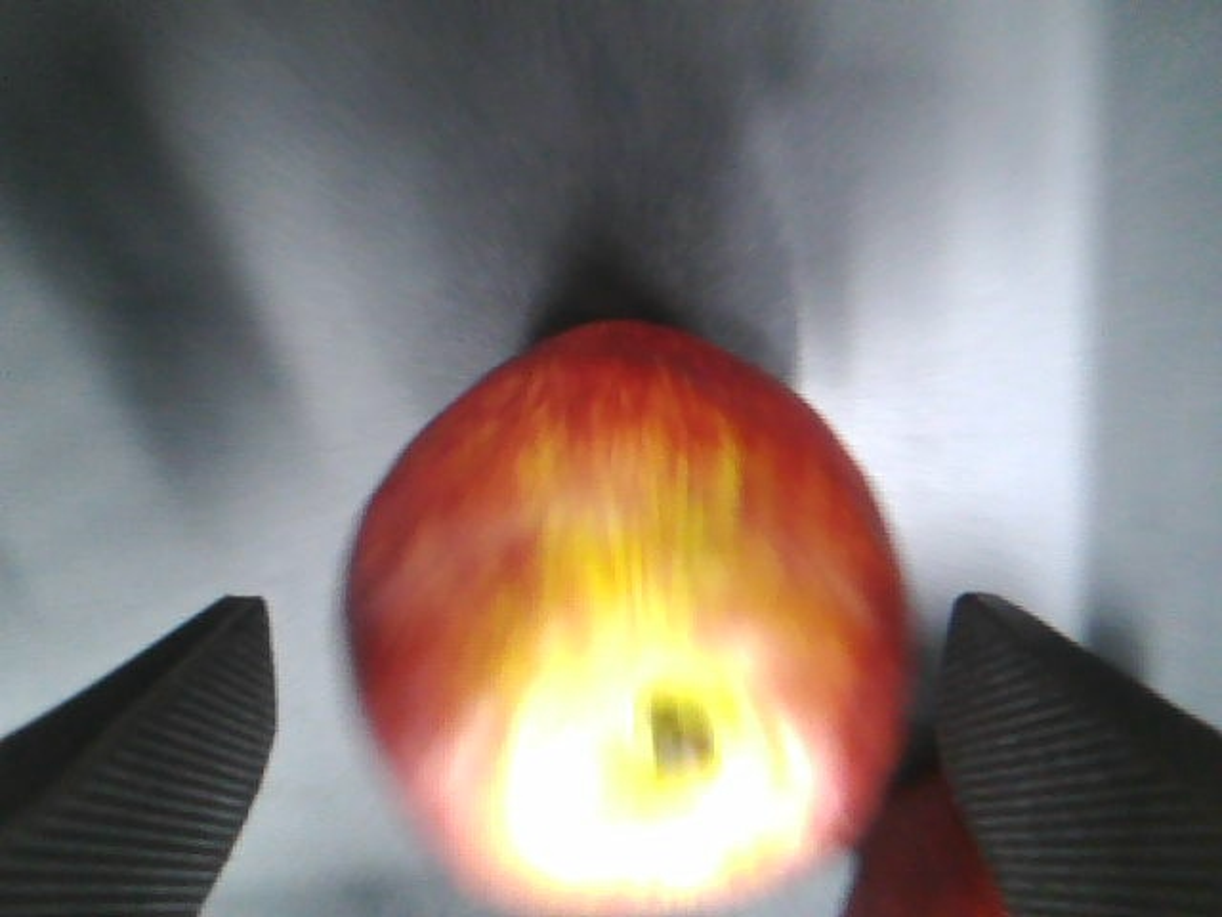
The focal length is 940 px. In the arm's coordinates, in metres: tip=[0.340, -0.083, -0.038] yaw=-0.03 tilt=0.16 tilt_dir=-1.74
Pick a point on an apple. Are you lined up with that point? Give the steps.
Apple: at (632, 575)
Spot straight below the gripper: (610, 669)
Error right in the image ≈ 0.002 m
Error up in the image ≈ 0.026 m
Image right, in the arm's axes = (cos(yaw), sin(yaw)) = (cos(-0.03), sin(-0.03)) = (1.000, -0.030)
Image up, in the arm's axes = (-sin(yaw), cos(yaw)) = (0.030, 1.000)
Move = error right × image right + error up × image up = 0.002 × (1.000, -0.030) + 0.026 × (0.030, 1.000) = (0.003, 0.026) m
Target = tip + move = (0.340, -0.083) + (0.003, 0.026) = (0.343, -0.057) m
Distance to move = √(0.003² + 0.026²) = 0.026 m
Lined up (within 0.02 m)? 0.026 ≥ 0.02, so no
